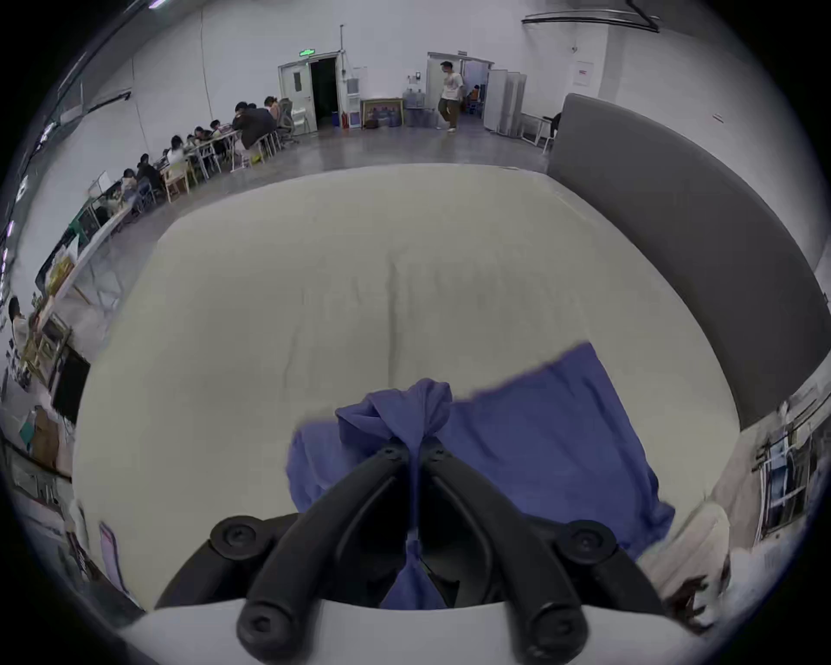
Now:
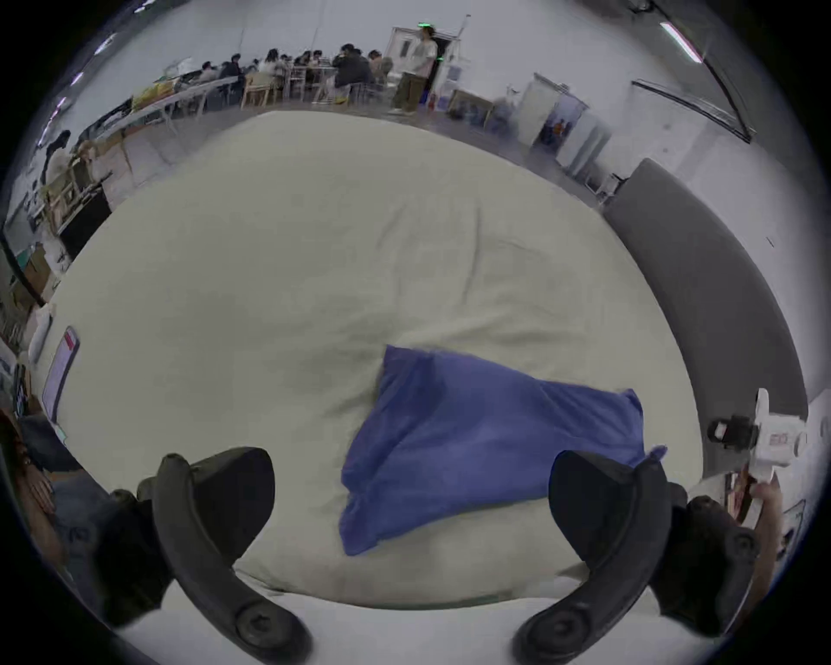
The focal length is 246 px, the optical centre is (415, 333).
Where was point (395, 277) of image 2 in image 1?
[312, 419]
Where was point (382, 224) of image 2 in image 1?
[287, 347]
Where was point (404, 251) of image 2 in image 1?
[315, 376]
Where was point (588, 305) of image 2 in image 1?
[562, 314]
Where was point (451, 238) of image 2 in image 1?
[365, 324]
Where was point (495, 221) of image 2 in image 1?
[419, 262]
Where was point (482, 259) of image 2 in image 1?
[409, 336]
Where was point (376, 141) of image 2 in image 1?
[275, 214]
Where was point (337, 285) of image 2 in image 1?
[263, 453]
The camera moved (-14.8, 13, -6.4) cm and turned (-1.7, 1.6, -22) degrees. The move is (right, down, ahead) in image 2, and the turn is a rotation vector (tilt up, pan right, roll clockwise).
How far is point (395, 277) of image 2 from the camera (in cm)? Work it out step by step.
Same point in image 1: (312, 419)
Lens distortion: too large to triangulate
Depth by eye ~ 36.4 cm
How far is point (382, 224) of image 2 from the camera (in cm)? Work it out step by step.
Same point in image 1: (287, 347)
Lens distortion: too large to triangulate
Depth by eye ~ 42.4 cm
